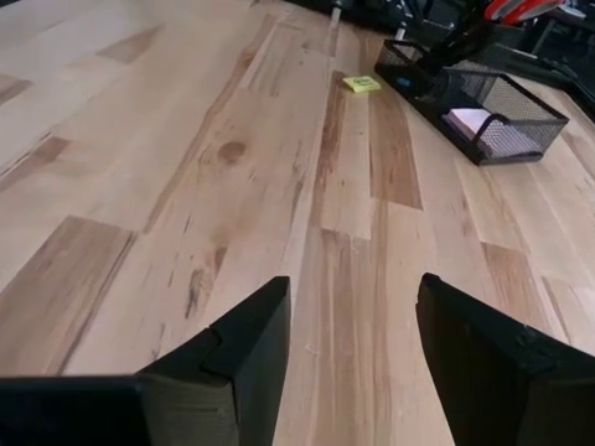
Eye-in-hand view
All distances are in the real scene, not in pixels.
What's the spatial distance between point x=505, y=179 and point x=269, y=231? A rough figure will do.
Approximately 0.26 meters.

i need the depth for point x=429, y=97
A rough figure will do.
Approximately 0.44 meters.

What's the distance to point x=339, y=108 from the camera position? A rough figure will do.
Approximately 0.40 meters.

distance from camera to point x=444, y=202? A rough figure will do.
Approximately 0.32 meters.

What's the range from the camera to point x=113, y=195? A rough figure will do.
Approximately 0.25 meters.

